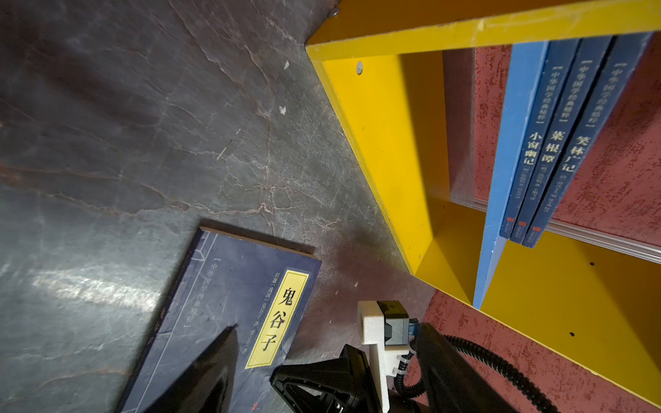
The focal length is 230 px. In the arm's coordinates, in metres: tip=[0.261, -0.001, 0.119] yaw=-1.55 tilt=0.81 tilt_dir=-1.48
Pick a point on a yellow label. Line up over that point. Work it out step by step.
Yellow label: pixel (287, 296)
Where the gripper would land: (213, 239)
Gap right in the picture ≈ 0.052 m
Gap up in the picture ≈ -0.079 m
Picture right, in the arm's axes = (cos(yaw), sin(yaw)) = (cos(-1.55), sin(-1.55)) = (0.021, -1.000)
Picture up, in the arm's axes = (-sin(yaw), cos(yaw)) = (1.000, 0.021)
Move = gap right × picture right + gap up × picture up = 0.052 × (0.021, -1.000) + (-0.079) × (1.000, 0.021) = (-0.078, -0.054) m
Goal = tip + move = (0.261, -0.001) + (-0.078, -0.054) = (0.183, -0.055) m
Distance to move = √((-0.078)² + (-0.054)²) = 0.095 m
Lined up already (within 0.02 m)? 0.095 ≥ 0.02, so no
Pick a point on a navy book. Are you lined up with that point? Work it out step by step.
Navy book: pixel (244, 281)
Where the gripper would land: (213, 239)
Gap right in the picture ≈ 0.016 m
Gap up in the picture ≈ -0.042 m
Picture right, in the arm's axes = (cos(yaw), sin(yaw)) = (cos(-1.55), sin(-1.55)) = (0.021, -1.000)
Picture up, in the arm's axes = (-sin(yaw), cos(yaw)) = (1.000, 0.021)
Move = gap right × picture right + gap up × picture up = 0.016 × (0.021, -1.000) + (-0.042) × (1.000, 0.021) = (-0.042, -0.017) m
Goal = tip + move = (0.261, -0.001) + (-0.042, -0.017) = (0.219, -0.018) m
Distance to move = √((-0.042)² + (-0.017)²) = 0.045 m
Lined up (within 0.02 m)? 0.045 ≥ 0.02, so no
